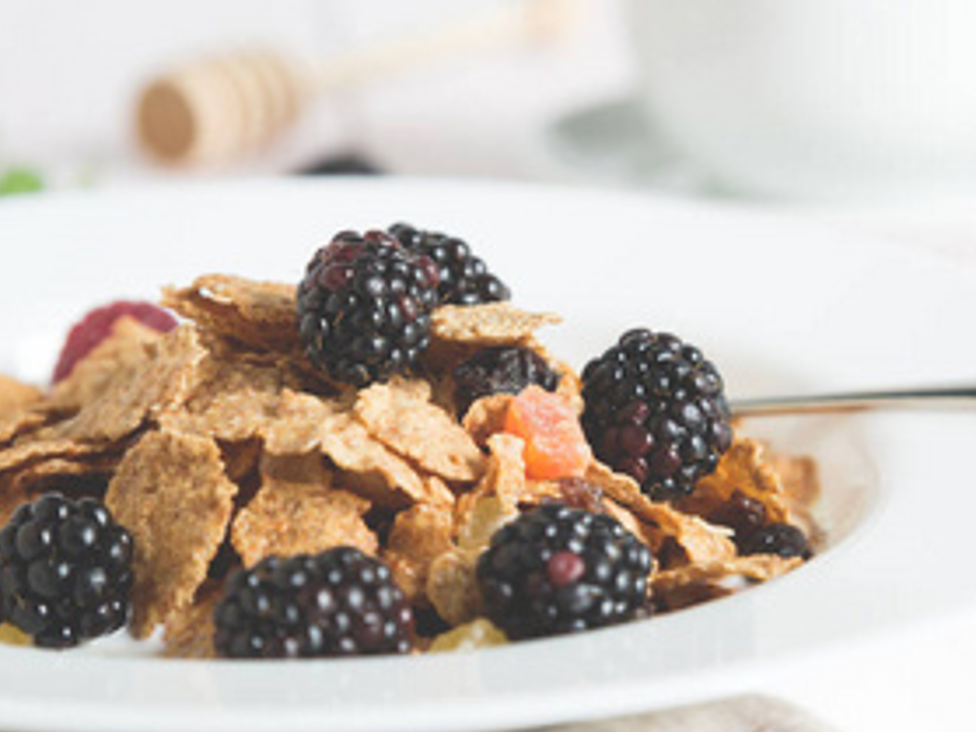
- The length of the blackberry seen at (313, 607) is what?
A. 0.4 inches
B. 1.1 inches
C. 0.6 inches
- B.
- Depth reading at the blackberry seen at (313, 607)?
A. 29.4 inches
B. 15.7 inches
- B.
- Nearer to camera: the white saucer, or the breakfast cereal pile?
A. the breakfast cereal pile
B. the white saucer
- A.
- What is the direct line distance between the white saucer seen at (872, 204) and the wooden honey dipper seen at (292, 85)?
A. 3.0 inches
B. 4.4 inches
C. 6.4 inches
- C.
- The white coffee cup or the wooden honey dipper: which one is nearer the camera?
A. the wooden honey dipper
B. the white coffee cup
- B.
